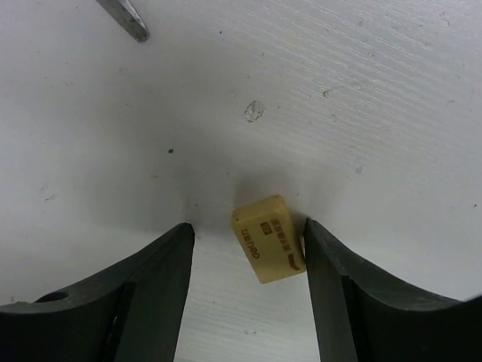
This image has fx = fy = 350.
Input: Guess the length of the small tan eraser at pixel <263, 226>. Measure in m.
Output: 0.035
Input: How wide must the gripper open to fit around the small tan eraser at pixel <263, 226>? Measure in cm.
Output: 2.2
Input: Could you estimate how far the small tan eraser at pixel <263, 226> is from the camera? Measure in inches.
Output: 5.4
